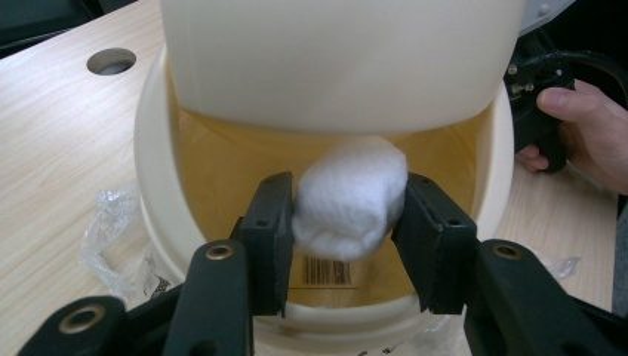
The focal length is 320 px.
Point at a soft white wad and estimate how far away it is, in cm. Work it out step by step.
Pixel: (351, 200)
Edges: (297, 191), (402, 206)
Apparent size = sqrt((402 - 297)^2 + (206 - 191)^2) = 106 px
Actual size: about 3.1 cm
Distance from the camera = focal length * actual size / apparent size = 320 * 3.1 / 106 = 9.4 cm
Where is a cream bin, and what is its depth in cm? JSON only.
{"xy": [151, 169], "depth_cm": 8.7}
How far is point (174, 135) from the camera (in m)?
0.09
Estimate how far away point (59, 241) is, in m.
0.23
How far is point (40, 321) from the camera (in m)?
0.20
